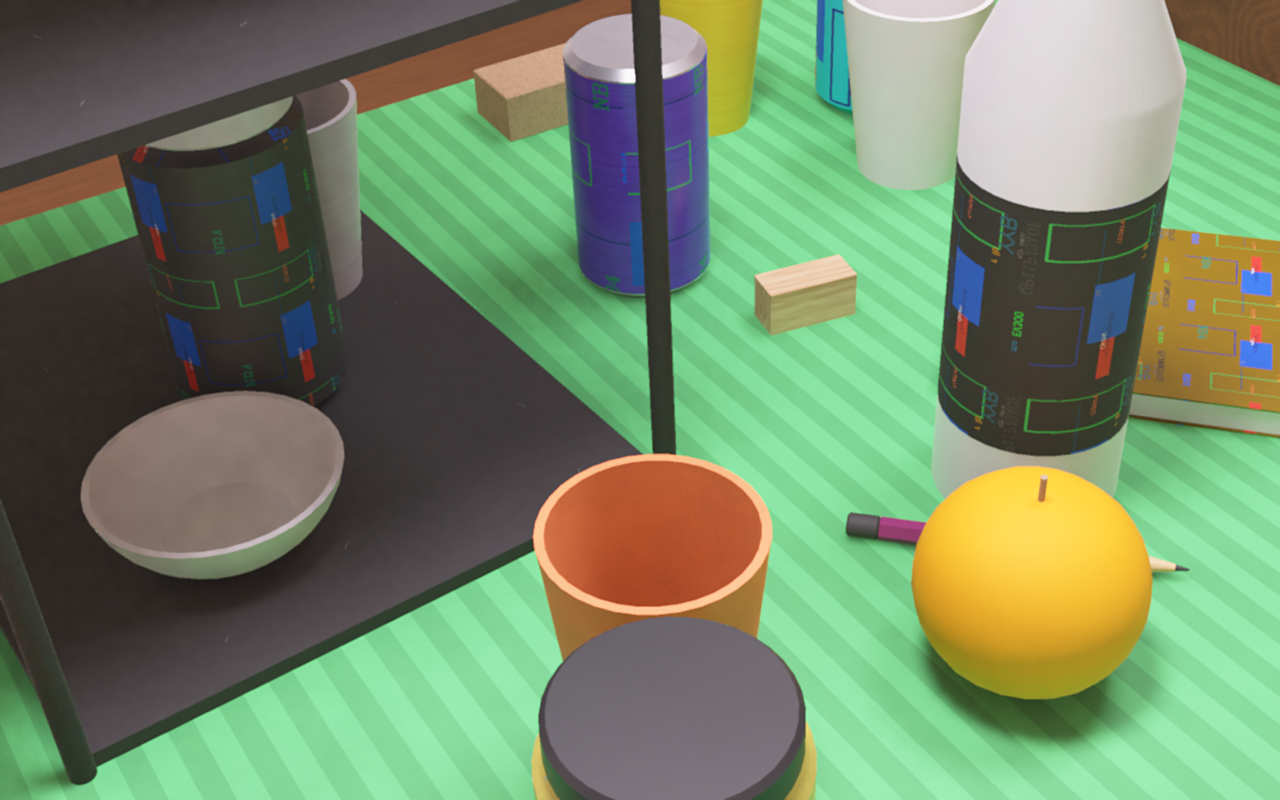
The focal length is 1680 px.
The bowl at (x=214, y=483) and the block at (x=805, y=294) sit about 28.0 centimeters from each other.
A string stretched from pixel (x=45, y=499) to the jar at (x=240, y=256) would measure 13.5 centimeters.
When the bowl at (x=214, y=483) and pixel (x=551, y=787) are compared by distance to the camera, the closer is pixel (x=551, y=787).
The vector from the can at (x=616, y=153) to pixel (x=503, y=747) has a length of 29.4 centimeters.
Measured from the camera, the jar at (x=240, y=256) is 68.2 centimeters away.
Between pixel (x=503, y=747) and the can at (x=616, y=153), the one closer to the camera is pixel (x=503, y=747).
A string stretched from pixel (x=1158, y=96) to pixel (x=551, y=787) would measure 30.9 centimeters.
